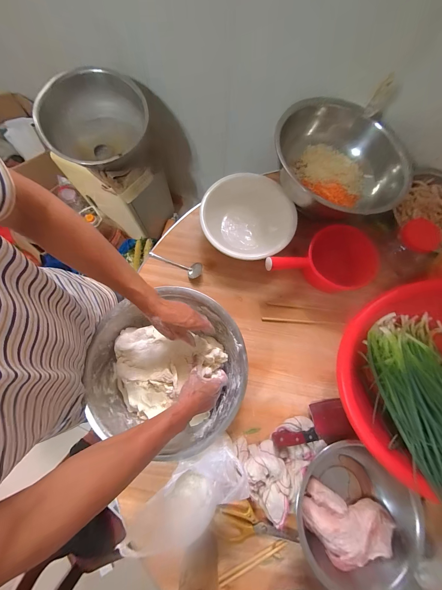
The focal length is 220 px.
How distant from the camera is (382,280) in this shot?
2.221 ft

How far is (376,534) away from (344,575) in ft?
0.350

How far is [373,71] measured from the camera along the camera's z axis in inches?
22.72

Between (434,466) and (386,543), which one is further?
(386,543)

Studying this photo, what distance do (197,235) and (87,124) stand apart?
2.419 ft

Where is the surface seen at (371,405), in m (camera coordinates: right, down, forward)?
(0.384, 0.282, 0.569)

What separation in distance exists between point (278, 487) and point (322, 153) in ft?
3.038

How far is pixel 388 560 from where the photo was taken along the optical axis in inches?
19.16

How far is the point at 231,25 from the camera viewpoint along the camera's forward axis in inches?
14.38

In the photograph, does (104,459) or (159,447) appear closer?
(104,459)

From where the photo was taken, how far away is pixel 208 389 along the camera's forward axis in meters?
0.492

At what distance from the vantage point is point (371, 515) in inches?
20.08

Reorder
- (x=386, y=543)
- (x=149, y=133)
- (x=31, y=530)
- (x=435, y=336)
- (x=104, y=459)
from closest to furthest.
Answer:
(x=31, y=530), (x=104, y=459), (x=386, y=543), (x=435, y=336), (x=149, y=133)

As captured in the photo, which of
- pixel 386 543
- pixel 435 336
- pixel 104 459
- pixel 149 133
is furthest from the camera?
pixel 149 133

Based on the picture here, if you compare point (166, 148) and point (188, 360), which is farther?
point (166, 148)

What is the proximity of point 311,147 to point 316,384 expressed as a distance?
0.714 metres

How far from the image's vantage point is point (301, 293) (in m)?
0.669

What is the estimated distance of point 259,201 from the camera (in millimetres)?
634

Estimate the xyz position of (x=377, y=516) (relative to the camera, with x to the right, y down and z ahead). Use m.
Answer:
(0.357, 0.504, 0.510)

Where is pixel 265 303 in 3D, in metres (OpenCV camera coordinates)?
(0.130, 0.024, 0.659)

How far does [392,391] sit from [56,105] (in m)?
1.472

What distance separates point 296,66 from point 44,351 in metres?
0.763

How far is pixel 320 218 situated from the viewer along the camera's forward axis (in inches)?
26.22
